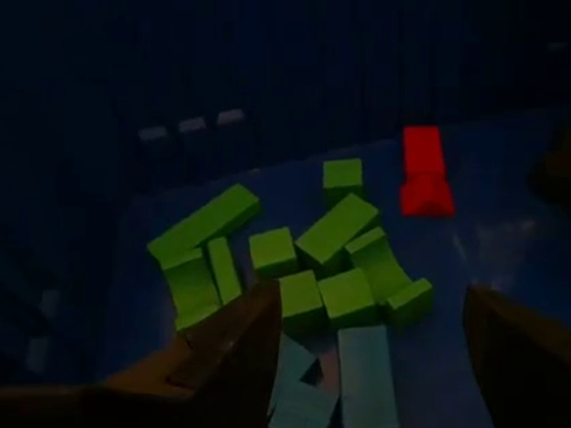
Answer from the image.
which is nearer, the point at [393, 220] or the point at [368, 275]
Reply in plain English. It looks like the point at [368, 275] is nearer.
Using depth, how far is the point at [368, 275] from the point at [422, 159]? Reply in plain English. Just about 12.2 centimetres.
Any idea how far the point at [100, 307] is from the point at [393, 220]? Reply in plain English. Around 22.8 centimetres.
